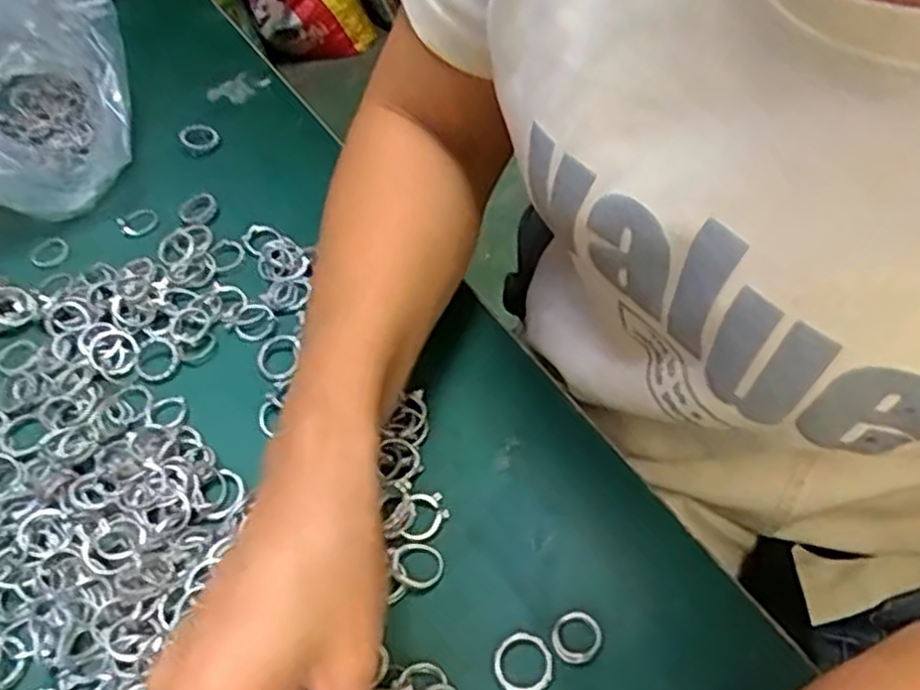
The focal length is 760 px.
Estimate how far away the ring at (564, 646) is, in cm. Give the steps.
Opposite edges: (576, 610), (577, 666)
Physical size ≈ 2.3 cm
Size in the image = sqrt((577 - 576)^2 + (666 - 610)^2) = 56 px
Distance from the camera = focal length * physical size / size in the image = 760 * 2.3 / 56 = 31.2 cm
